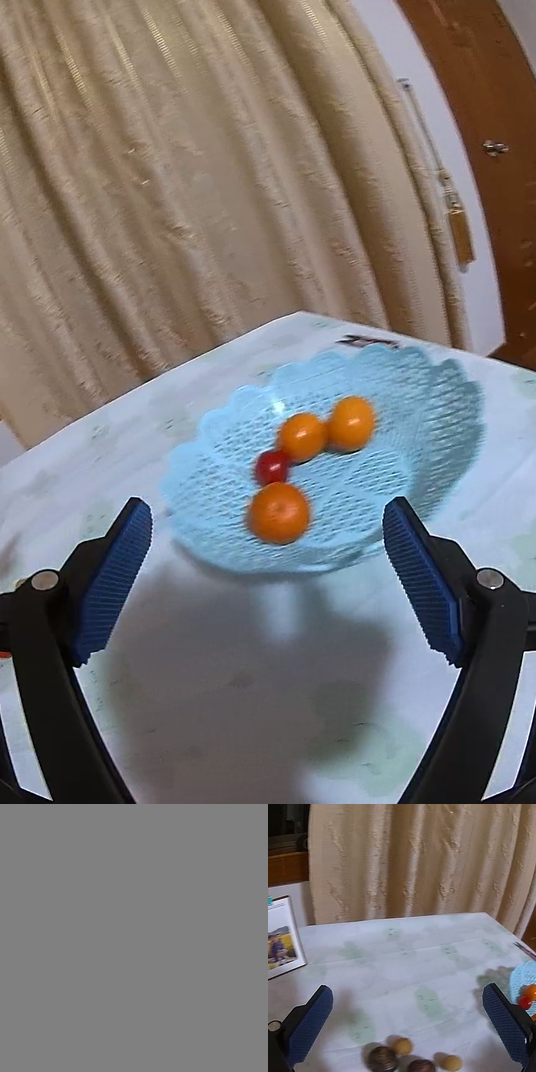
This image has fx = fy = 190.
The tan fruit seen at (401, 1046) appears at a camera distance of 0.22 m.
The real-world distance between the tan fruit seen at (401, 1046) and the spot at (524, 852) is approximately 1.02 m.
In this image, the depth of the cloth seen at (435, 1031) is roughly 0.26 m.
The Euclidean distance from the spot at (357, 1052) to the cloth seen at (435, 1031) measures 0.12 m.
Relative to the camera, the spot at (513, 994) sits at a depth of 0.30 m.
